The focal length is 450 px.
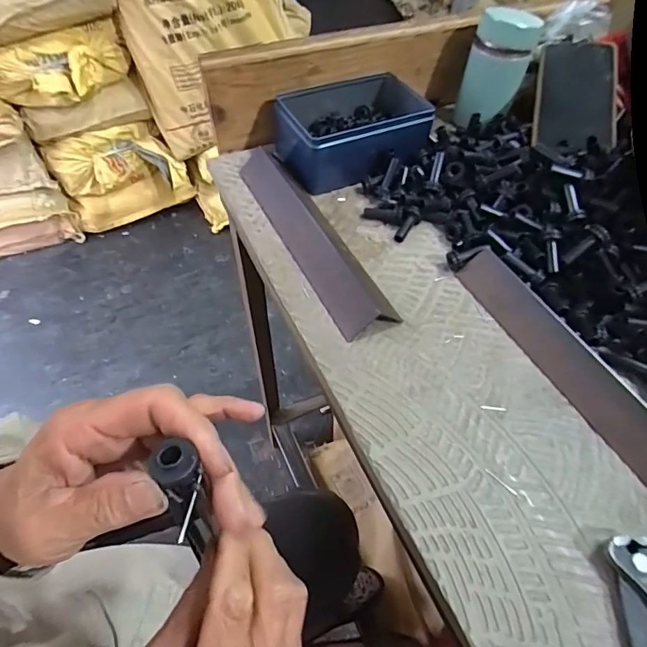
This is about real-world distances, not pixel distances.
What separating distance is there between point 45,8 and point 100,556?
1.330 meters

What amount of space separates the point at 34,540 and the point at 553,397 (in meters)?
0.325

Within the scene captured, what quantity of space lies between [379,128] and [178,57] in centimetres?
109.7

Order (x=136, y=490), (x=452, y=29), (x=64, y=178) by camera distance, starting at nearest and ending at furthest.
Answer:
(x=136, y=490) → (x=452, y=29) → (x=64, y=178)

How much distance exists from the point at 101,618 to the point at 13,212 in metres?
1.423

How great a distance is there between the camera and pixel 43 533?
0.172 m

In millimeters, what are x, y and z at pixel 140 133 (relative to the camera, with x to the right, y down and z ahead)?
(-606, -629, 1489)

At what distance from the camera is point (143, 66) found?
132.9 cm

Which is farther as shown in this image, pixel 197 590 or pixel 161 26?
pixel 161 26

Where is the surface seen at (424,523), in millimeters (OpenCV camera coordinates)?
(62, 123, 276)

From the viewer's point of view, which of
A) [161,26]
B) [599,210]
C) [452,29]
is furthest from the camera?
[161,26]

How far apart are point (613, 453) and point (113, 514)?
0.312m

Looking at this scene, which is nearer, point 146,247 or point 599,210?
point 599,210

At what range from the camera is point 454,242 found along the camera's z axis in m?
0.423

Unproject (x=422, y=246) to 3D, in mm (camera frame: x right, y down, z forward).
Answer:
(94, -73, 428)

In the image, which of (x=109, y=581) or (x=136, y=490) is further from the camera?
(x=109, y=581)

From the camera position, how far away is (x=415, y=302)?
38.3 cm

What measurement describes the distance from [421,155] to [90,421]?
16.30 inches

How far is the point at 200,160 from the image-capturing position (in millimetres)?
1526

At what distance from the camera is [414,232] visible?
43.7cm

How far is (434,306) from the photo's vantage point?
1.250 ft

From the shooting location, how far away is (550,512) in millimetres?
283

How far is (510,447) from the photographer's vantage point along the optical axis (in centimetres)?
30.8
